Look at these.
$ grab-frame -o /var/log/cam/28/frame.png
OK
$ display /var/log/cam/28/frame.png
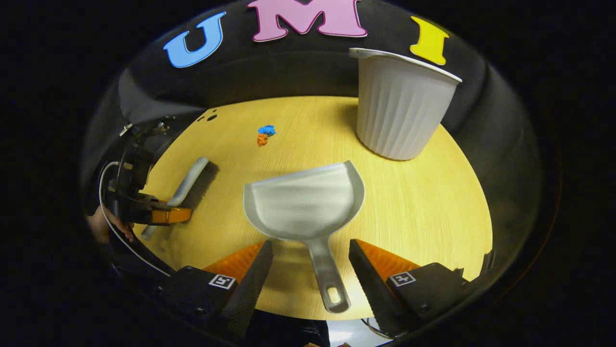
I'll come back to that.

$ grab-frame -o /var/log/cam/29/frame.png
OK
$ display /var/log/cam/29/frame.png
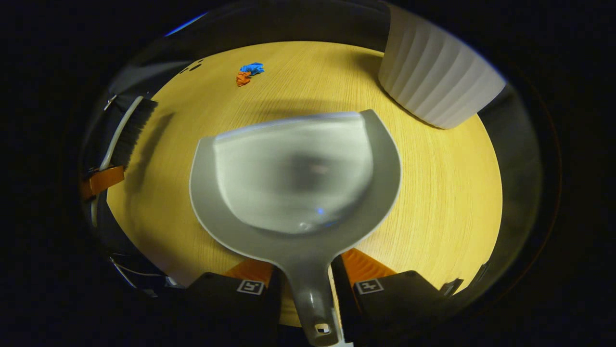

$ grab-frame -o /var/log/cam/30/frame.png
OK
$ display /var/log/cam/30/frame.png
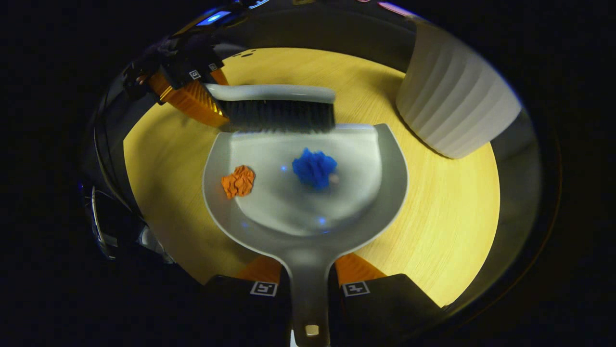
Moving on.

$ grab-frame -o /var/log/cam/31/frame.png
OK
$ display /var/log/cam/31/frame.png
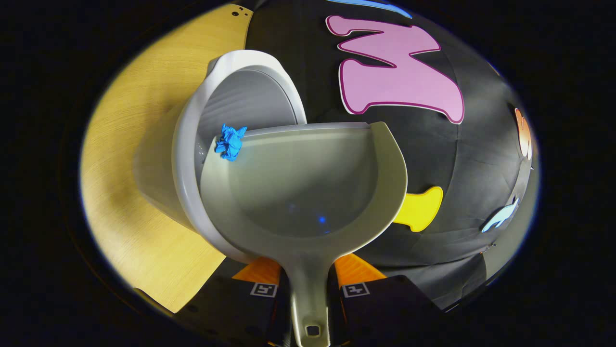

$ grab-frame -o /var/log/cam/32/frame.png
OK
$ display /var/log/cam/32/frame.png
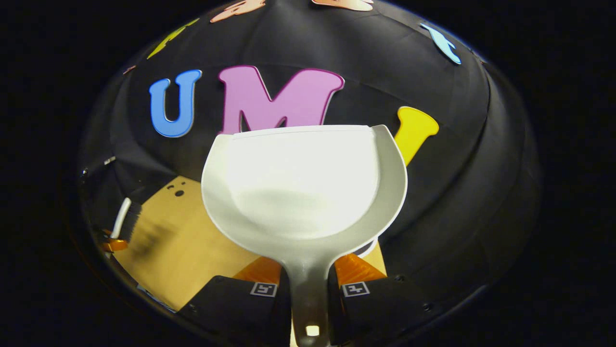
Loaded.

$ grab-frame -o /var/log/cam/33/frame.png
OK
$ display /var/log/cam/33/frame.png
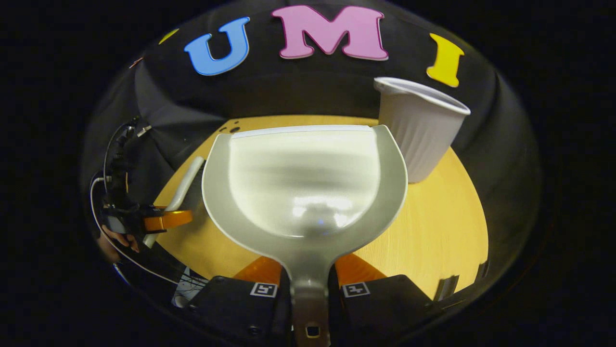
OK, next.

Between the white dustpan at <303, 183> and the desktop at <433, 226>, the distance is 302 millimetres.
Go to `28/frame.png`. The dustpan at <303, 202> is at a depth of 248 millimetres.
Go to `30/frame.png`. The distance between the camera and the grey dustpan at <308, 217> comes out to 145 millimetres.
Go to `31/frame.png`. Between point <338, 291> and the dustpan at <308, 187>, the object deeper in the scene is the dustpan at <308, 187>.
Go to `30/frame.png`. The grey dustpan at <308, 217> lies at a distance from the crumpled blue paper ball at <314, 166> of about 57 millimetres.
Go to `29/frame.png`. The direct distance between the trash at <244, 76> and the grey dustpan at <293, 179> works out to 221 millimetres.
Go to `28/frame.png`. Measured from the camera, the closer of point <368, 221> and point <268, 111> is point <368, 221>.
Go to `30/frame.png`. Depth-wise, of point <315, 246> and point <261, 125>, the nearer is point <315, 246>.
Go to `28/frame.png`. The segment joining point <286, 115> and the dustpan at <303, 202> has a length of 328 millimetres.
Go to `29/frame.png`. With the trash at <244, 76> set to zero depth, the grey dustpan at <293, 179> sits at -43 millimetres.
